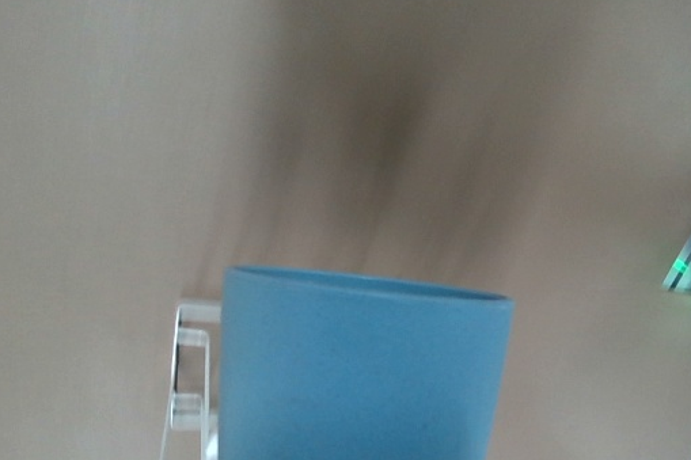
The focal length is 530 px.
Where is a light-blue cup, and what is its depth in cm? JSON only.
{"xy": [359, 380], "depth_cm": 10.2}
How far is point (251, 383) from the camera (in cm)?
11.0
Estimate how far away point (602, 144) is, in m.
0.486
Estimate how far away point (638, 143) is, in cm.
49.6
